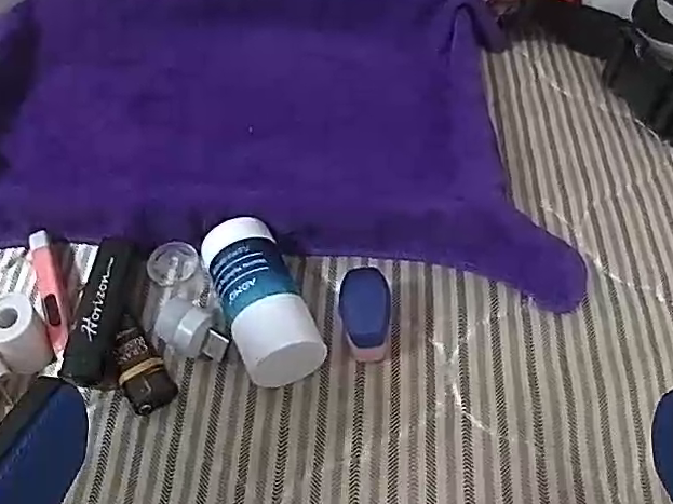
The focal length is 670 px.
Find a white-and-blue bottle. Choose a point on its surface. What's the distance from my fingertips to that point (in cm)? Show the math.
Where the fingertips would meet: pixel (377, 376), depth ≈ 12.9 cm
White-and-blue bottle: pixel (264, 302), depth ≈ 27.9 cm
Forward = object depth - fingertip depth = 27.9 - 12.9 = 15.0 cm
Right of the fingertips ≈ -4.7 cm
Down from the fingertips ≈ 1.0 cm
Total distance = √(forward² + right² + down²) = √(15.0² + (-4.7)² + 1.0²) = 15.8 cm
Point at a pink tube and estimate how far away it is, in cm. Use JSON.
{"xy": [48, 286], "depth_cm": 30.5}
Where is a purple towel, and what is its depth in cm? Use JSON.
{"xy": [207, 119], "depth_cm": 40.0}
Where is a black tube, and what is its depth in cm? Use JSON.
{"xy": [96, 313], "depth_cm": 28.7}
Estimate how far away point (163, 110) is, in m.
0.407
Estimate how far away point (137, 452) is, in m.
0.263
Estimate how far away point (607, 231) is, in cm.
35.0
